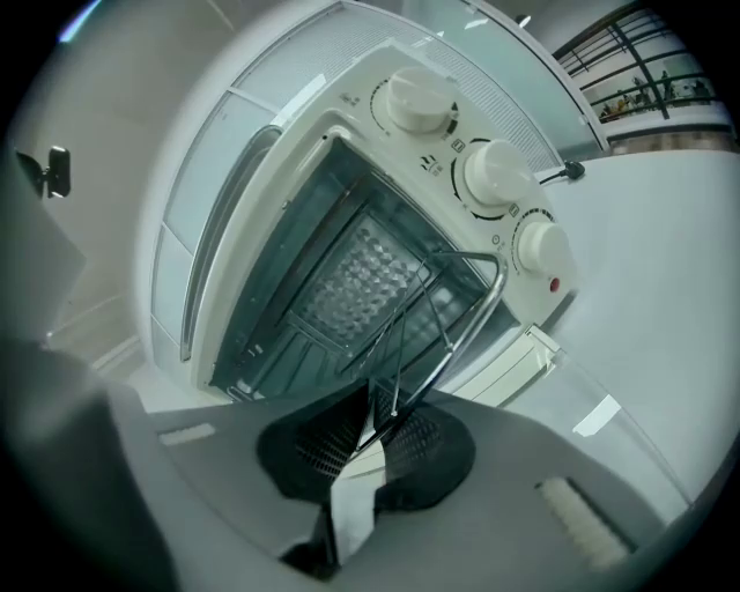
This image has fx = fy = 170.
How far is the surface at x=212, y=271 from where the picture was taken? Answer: Maybe 4.2 inches.
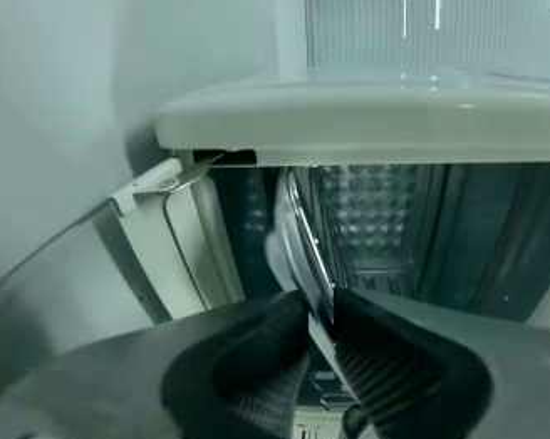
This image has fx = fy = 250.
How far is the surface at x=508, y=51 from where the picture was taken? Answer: Maybe 20.0 inches.
